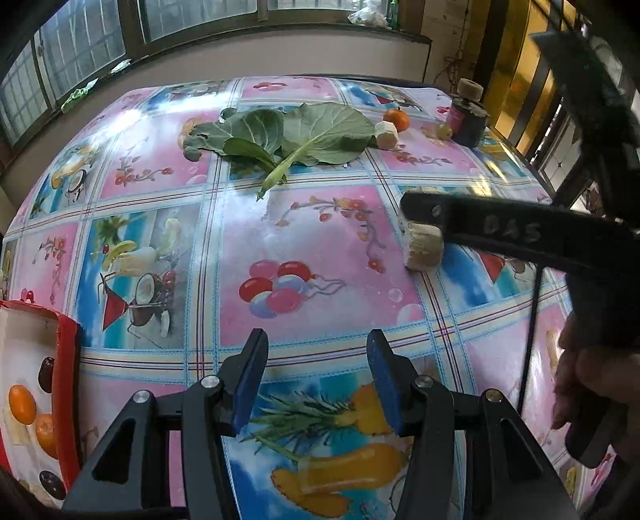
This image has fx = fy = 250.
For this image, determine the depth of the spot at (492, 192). 8.1 inches
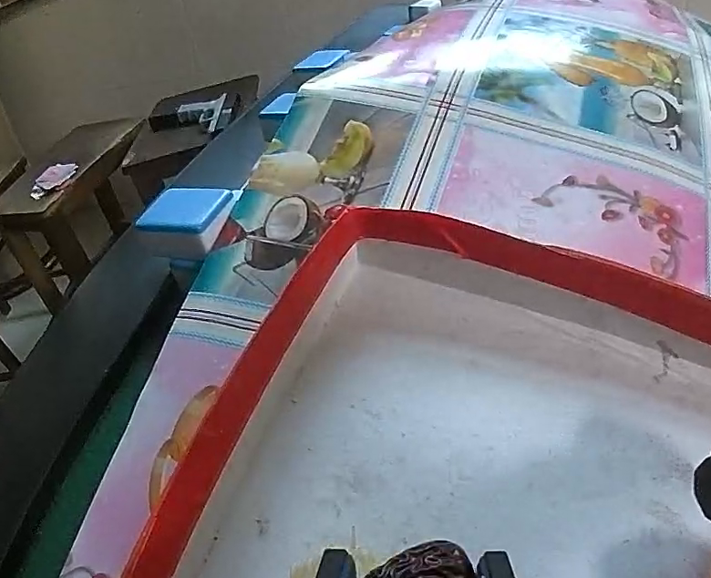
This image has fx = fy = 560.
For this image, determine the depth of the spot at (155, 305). 9.7 inches
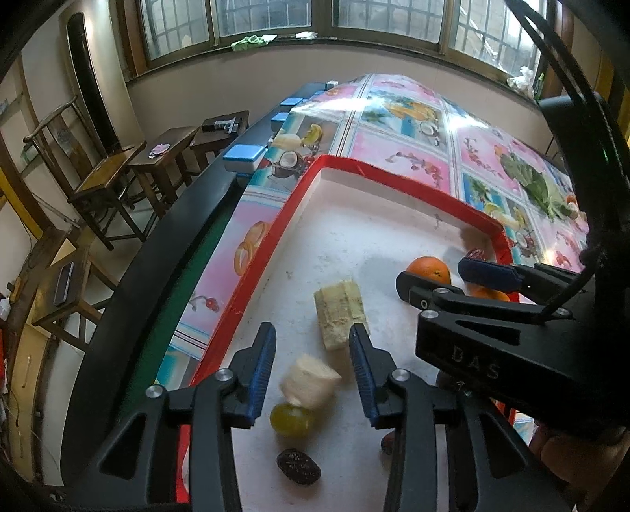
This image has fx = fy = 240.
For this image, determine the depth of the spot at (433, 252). 7.5 inches
